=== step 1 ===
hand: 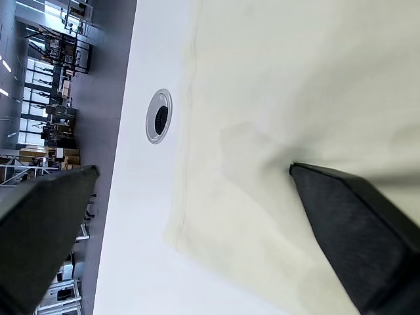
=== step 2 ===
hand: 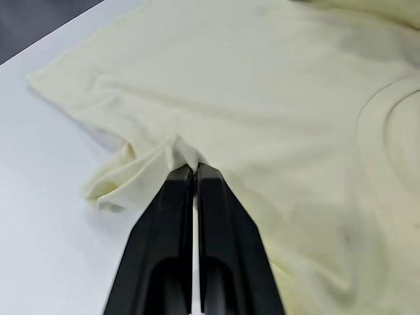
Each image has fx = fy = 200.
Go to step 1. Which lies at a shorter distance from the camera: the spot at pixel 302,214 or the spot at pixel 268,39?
the spot at pixel 302,214
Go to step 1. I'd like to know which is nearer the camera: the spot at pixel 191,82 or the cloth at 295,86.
the cloth at 295,86
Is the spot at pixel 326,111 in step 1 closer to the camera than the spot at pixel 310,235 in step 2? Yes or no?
yes
